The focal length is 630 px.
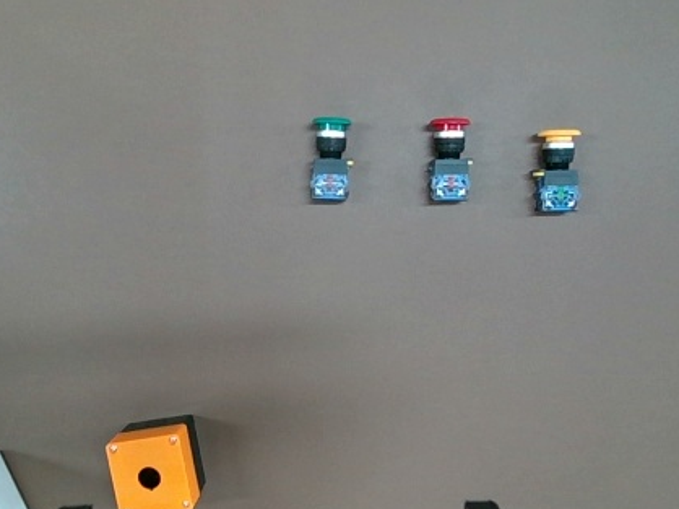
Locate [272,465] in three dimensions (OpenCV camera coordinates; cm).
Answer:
(-7.1, 22.1, 64.7)

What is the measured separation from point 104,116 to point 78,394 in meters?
0.29

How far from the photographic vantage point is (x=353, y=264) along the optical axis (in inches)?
24.99

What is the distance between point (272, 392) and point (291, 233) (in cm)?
16.5

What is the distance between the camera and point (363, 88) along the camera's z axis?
62.5 centimetres

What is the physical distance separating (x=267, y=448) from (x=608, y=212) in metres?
0.42

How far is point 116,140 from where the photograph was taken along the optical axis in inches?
24.68

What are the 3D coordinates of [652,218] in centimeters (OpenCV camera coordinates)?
(31.1, -3.5, 63.4)

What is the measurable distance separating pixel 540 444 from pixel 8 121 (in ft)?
2.08

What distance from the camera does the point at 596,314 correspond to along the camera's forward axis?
639 mm

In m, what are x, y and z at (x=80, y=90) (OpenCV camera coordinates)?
(-0.258, -0.163, 0.624)

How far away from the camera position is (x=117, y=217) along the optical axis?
0.63 meters

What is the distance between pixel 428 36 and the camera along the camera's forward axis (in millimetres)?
622

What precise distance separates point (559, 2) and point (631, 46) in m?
0.08

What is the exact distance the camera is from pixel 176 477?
58.4 centimetres

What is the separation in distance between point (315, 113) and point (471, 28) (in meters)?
0.17

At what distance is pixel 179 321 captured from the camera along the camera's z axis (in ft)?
2.09

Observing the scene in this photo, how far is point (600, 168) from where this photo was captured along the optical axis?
0.63 m
